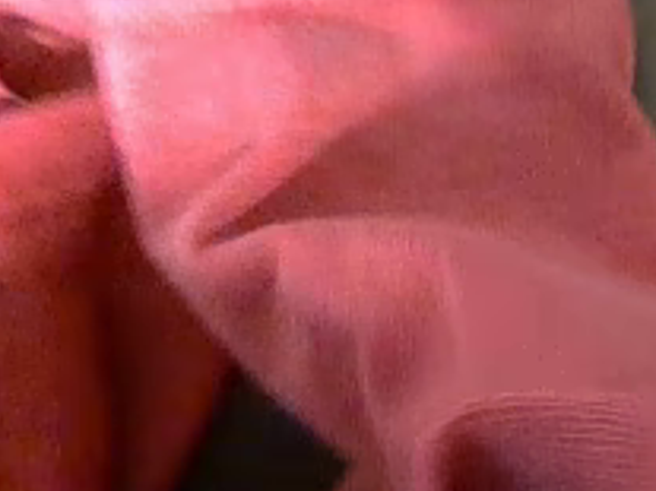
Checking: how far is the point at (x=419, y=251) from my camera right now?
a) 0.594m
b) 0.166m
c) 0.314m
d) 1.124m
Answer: b)
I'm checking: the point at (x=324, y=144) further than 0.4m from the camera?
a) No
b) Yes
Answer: a)
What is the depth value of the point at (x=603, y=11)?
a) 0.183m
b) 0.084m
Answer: a)
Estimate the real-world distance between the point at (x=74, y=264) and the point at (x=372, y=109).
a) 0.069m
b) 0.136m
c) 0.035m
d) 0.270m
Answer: a)
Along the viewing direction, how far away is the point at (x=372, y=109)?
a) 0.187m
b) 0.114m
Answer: a)
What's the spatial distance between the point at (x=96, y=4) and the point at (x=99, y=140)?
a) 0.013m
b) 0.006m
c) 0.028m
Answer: c)
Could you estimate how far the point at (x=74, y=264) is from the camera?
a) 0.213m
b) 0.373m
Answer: a)
